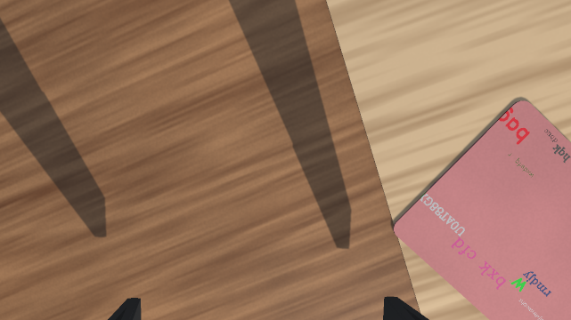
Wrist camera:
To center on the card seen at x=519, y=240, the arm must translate right.
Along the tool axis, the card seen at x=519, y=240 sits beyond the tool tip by 0.6 in.
